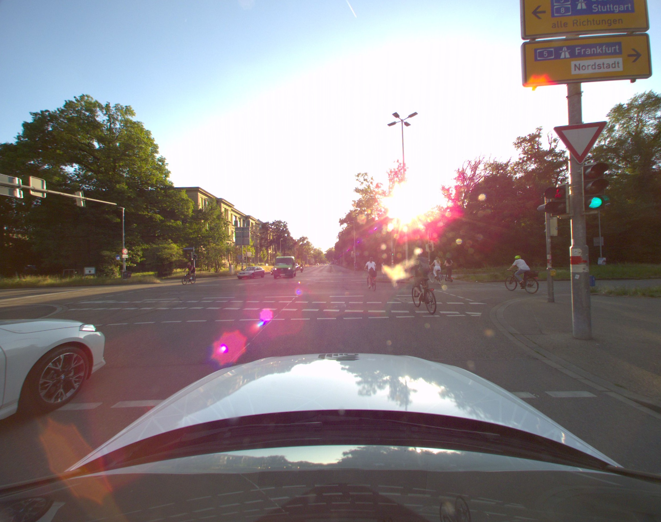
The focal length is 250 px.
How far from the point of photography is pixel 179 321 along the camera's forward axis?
6798mm

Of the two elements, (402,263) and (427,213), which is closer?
(402,263)

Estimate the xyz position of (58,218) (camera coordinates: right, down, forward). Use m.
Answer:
(-34.24, -4.97, 30.56)

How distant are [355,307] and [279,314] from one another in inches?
99.3

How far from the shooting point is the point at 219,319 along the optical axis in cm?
699

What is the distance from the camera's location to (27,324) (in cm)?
255

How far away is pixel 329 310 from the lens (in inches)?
318

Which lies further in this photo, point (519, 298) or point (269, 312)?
point (519, 298)

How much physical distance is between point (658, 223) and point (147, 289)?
60.5 m

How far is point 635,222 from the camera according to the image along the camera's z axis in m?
31.3

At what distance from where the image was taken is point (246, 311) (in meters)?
8.14

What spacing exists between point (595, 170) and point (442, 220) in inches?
1840

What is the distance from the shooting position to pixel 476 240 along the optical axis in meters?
36.8

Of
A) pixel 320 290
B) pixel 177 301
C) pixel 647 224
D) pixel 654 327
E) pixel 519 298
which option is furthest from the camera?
pixel 647 224

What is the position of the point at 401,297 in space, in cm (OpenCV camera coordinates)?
(274, 157, 1031)

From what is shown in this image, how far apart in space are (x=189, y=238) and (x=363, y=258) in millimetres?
28063

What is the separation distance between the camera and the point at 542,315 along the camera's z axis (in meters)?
6.52

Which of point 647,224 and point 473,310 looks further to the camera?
point 647,224

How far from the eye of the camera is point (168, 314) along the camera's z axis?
8027 millimetres

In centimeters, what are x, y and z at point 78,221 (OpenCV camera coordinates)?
(-3460, -504, 3336)

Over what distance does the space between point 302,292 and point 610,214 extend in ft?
145

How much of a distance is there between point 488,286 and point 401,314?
958 centimetres

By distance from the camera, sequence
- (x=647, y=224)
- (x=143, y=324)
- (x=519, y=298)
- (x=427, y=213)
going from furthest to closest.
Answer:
(x=427, y=213)
(x=647, y=224)
(x=519, y=298)
(x=143, y=324)
